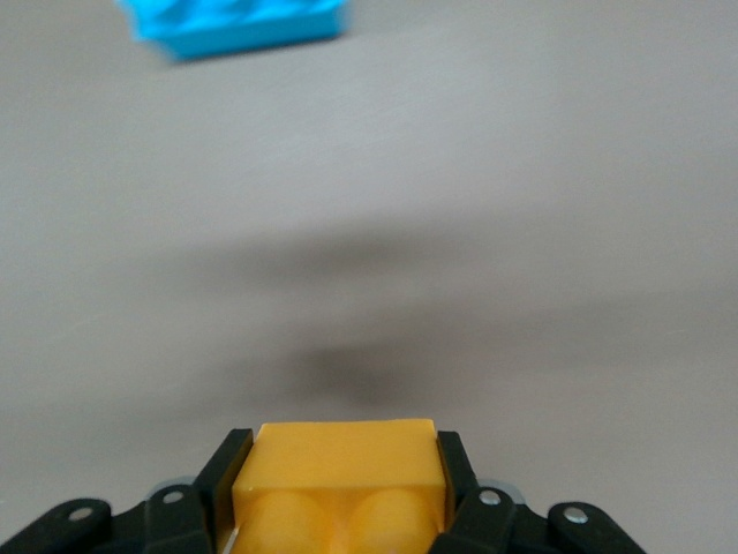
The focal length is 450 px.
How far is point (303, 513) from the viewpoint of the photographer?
0.12 metres

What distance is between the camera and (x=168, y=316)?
269 mm

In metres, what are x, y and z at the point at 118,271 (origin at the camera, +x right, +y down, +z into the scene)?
(-0.150, -0.006, 0.261)

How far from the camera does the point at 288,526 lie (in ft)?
0.37

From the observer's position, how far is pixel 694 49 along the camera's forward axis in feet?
0.83

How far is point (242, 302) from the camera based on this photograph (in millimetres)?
269

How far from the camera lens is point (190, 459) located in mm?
288

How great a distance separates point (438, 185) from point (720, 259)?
0.19 metres

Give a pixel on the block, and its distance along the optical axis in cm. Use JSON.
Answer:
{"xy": [337, 478], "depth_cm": 12.5}

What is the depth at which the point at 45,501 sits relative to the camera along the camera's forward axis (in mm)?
290

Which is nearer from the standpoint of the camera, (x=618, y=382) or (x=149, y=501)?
(x=149, y=501)

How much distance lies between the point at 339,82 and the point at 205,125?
7.8 centimetres

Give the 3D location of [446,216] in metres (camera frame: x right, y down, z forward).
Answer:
(0.044, -0.039, 0.265)

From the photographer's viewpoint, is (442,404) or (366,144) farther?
(442,404)

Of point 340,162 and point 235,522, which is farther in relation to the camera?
point 340,162

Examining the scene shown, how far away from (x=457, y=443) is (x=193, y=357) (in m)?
0.19

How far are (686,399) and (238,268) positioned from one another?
0.31m

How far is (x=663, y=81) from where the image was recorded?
255 mm
